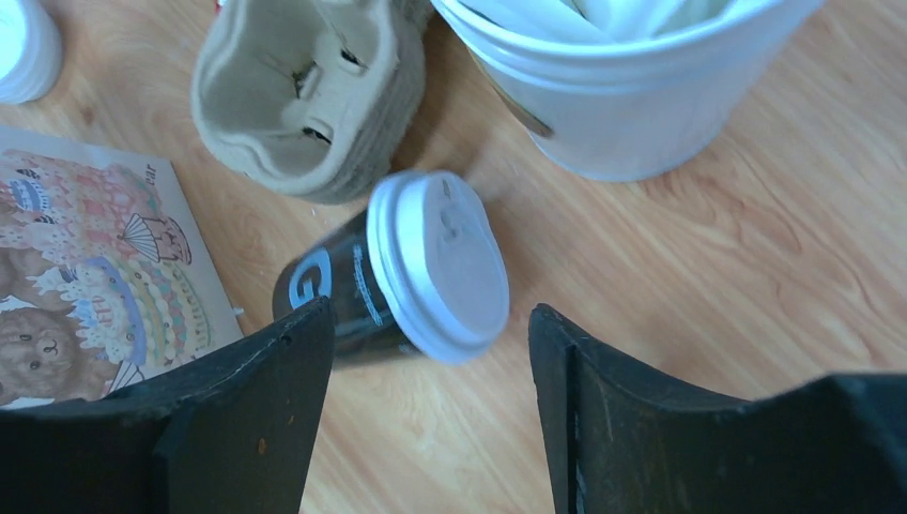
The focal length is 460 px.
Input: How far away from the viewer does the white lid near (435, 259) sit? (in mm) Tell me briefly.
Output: 180 mm, roughly.
